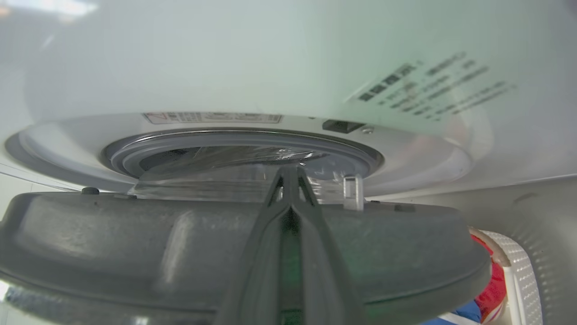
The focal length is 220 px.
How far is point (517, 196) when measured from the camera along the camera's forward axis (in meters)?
0.40

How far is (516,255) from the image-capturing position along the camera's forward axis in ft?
1.14

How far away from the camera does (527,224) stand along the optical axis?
15.23 inches

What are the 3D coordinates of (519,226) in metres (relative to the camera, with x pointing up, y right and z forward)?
(-0.126, 0.440, 0.398)

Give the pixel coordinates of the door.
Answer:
[180, 244]

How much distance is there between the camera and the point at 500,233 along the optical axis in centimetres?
42.1

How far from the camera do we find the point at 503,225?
0.42 meters

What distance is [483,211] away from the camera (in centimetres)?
44.8

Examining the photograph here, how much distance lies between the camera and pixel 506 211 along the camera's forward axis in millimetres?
416

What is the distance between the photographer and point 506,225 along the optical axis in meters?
0.42

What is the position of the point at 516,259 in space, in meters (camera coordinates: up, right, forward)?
(-0.162, 0.377, 0.342)
